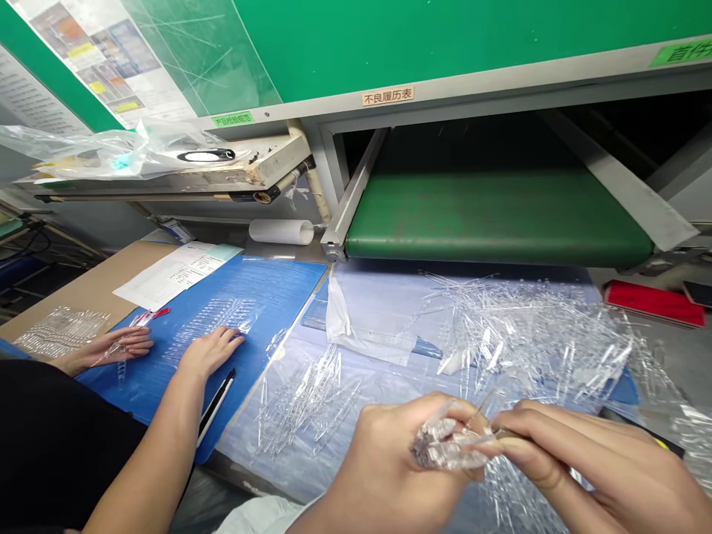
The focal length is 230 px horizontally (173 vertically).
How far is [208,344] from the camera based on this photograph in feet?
1.239

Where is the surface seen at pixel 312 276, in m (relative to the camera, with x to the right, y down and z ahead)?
(-0.107, 0.031, 0.557)

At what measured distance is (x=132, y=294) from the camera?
576 millimetres

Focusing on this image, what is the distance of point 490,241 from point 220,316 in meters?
0.568

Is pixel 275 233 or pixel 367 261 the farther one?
pixel 275 233

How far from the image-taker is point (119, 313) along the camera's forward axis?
809 mm

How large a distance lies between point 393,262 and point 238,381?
440mm

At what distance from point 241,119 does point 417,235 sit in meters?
0.405

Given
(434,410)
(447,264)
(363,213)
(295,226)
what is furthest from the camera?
(295,226)

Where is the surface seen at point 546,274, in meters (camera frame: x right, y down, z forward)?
(0.369, 0.020, 0.495)

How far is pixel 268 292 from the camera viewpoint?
53.7 cm

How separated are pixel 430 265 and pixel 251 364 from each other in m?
0.452

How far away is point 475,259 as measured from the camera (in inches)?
15.92

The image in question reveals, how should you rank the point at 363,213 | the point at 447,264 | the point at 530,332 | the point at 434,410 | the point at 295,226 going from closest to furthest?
the point at 434,410 → the point at 530,332 → the point at 363,213 → the point at 447,264 → the point at 295,226

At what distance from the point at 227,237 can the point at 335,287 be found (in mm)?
483

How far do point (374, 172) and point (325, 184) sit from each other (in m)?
0.164

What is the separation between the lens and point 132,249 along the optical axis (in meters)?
0.781

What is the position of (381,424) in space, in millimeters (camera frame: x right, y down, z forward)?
(14, 117, 131)

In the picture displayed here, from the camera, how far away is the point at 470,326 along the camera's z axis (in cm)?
41.1

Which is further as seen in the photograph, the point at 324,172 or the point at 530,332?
the point at 324,172

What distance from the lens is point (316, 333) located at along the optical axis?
1.440ft

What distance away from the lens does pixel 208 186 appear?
1.208ft
